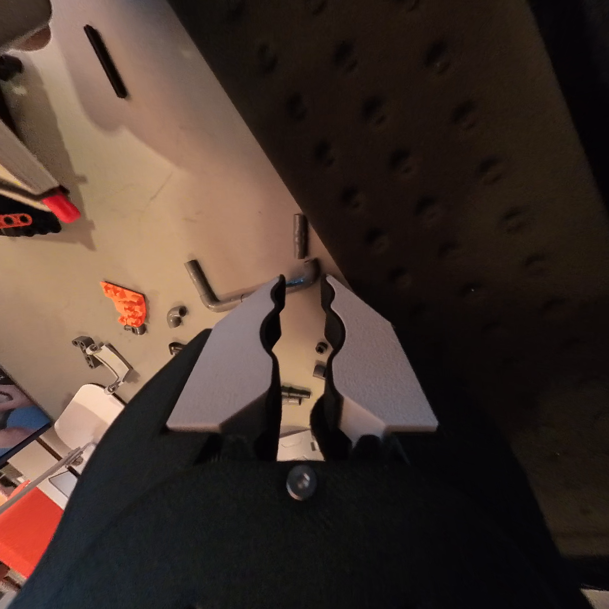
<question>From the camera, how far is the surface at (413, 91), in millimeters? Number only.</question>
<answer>94</answer>
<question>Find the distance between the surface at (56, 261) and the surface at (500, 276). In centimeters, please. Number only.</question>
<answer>30.5</answer>
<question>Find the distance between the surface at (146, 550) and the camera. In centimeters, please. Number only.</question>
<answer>4.1</answer>
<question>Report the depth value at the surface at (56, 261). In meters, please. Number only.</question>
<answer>0.209</answer>
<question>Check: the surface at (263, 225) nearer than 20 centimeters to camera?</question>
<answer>Yes</answer>
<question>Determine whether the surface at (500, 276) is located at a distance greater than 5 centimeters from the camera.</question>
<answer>Yes</answer>
